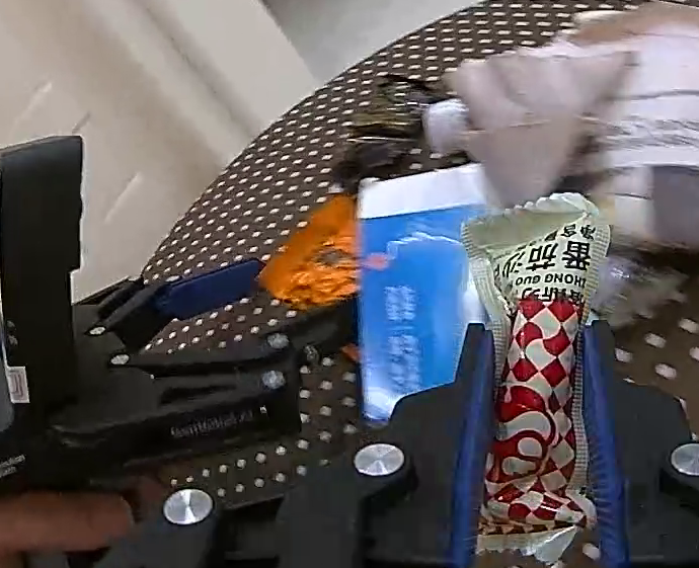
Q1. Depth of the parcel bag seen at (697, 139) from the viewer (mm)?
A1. 170 mm

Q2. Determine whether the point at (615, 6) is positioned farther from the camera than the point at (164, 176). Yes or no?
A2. No

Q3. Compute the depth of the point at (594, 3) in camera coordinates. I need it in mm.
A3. 300 mm

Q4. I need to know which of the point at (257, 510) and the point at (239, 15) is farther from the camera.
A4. The point at (239, 15)

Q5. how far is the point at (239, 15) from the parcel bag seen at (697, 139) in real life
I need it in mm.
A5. 1884 mm

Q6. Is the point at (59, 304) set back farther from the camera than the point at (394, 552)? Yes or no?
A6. Yes

